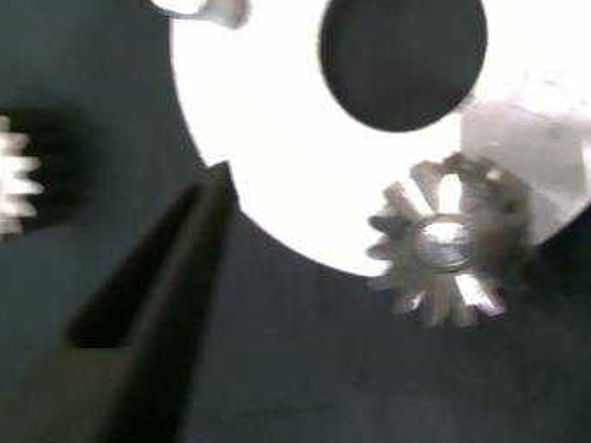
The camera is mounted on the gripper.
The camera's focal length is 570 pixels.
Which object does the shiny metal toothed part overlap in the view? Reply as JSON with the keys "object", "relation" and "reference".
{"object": "metal gear", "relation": "overlapping the edge of", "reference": "white disc"}

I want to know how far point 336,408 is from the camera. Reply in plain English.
It's 190 mm away.

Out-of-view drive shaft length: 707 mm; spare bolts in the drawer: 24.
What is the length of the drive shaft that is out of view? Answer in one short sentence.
The drive shaft is 707 mm long.

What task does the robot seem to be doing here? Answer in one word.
Assembly

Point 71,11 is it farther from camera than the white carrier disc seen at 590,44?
yes

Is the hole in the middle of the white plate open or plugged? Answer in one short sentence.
The hole in the middle of the white plate is open.

